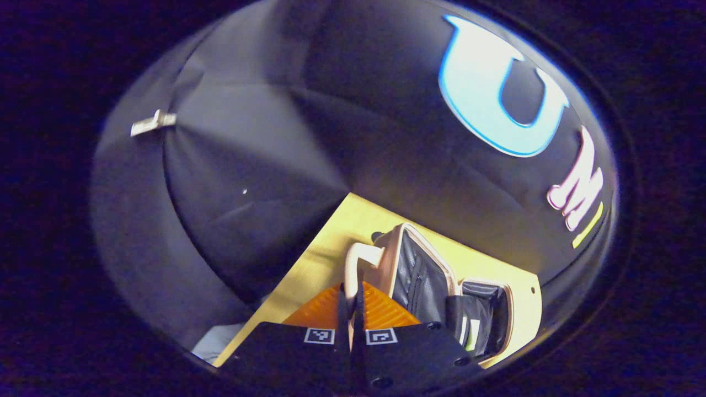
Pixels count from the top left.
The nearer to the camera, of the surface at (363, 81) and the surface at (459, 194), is the surface at (363, 81).
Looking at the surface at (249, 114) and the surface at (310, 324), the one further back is the surface at (249, 114).
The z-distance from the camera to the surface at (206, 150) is twenty-four centimetres.
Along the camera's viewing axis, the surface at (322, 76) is twenty-four centimetres out.
